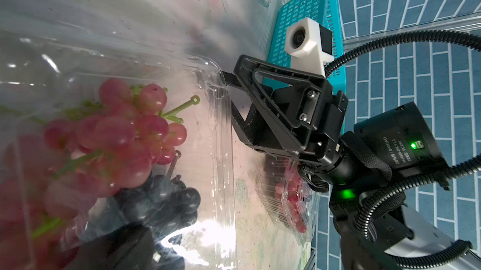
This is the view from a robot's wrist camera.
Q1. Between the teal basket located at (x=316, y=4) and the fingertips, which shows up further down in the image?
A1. The fingertips.

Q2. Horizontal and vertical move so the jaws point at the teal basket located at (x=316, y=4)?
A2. Right 11.4 cm / up 10.6 cm.

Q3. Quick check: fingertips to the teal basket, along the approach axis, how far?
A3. ~29.9 cm.

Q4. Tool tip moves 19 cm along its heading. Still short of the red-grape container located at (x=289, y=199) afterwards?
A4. Nope.

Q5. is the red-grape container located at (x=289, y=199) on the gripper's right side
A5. Yep.

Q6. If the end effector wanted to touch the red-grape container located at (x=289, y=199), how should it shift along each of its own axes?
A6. Right 6.6 cm / down 14.9 cm / forward 15.1 cm.

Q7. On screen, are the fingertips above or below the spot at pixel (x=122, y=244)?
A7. Above.

